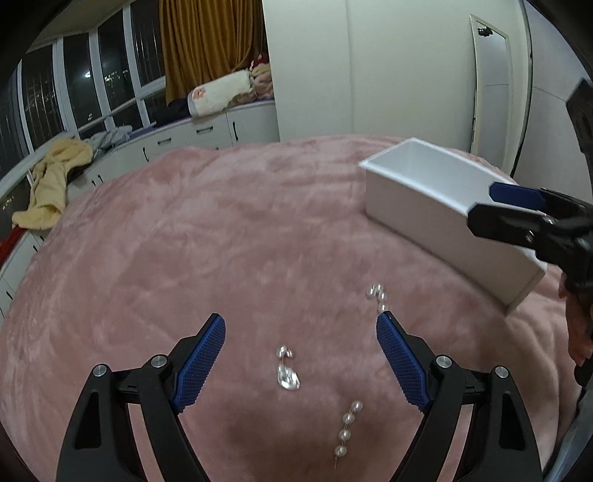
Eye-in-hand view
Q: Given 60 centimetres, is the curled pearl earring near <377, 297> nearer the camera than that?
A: Yes.
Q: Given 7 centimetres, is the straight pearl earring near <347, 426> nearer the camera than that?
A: No.
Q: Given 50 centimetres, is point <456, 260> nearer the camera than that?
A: Yes.
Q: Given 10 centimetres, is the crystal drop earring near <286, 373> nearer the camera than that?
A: No.
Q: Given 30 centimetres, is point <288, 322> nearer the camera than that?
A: Yes.
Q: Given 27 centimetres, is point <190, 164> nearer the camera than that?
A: No.
